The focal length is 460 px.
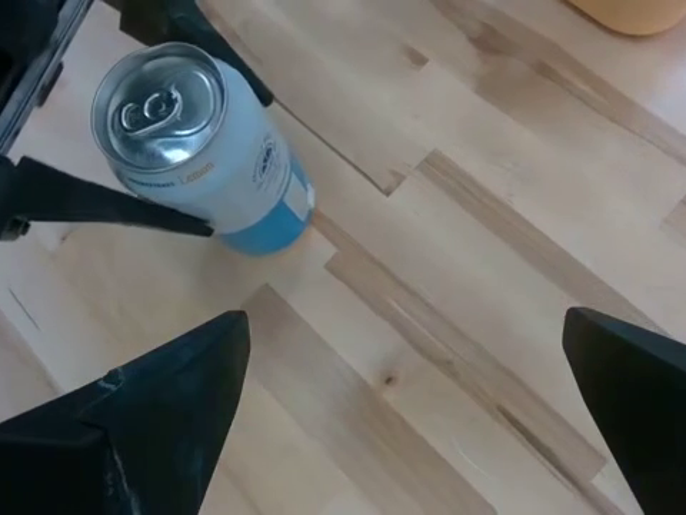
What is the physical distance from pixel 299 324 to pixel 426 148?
0.132 m

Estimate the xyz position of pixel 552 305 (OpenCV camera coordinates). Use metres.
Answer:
(0.117, 0.027, 0.253)

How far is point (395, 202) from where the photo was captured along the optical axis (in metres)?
0.283

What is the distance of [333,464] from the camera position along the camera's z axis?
0.258m

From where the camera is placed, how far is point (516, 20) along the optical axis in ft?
0.965

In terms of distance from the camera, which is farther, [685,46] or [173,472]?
[685,46]

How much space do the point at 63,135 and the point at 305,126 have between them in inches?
6.83

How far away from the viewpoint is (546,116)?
276 millimetres

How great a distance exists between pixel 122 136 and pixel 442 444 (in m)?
0.213

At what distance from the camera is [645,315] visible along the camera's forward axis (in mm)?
243

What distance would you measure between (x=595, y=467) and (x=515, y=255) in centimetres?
11.9

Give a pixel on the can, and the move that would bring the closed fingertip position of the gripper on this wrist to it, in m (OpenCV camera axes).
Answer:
[199,143], offset (-0.073, -0.062, 0.076)

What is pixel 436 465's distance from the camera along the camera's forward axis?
247mm

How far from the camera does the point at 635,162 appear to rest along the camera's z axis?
0.856 feet

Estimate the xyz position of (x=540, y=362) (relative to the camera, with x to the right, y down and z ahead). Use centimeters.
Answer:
(10.9, 5.8, 24.8)

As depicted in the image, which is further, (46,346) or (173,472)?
(46,346)

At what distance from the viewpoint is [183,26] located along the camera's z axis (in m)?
0.198

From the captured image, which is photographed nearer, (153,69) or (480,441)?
(153,69)
